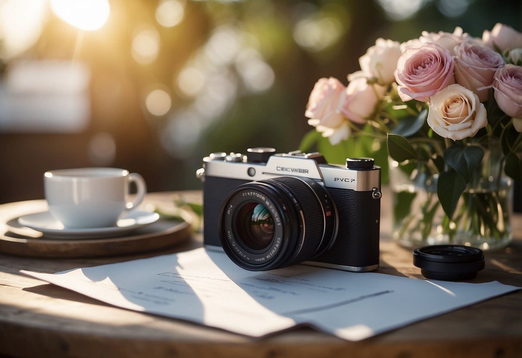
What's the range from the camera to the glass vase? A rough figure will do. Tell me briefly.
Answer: About 74 cm.
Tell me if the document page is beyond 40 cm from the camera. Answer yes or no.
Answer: Yes.
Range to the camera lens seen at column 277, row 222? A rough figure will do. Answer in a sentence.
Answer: I'd say 64 cm.
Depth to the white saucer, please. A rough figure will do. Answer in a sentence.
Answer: It's about 73 cm away.
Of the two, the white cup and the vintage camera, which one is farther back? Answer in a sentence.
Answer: The white cup, it's more distant.
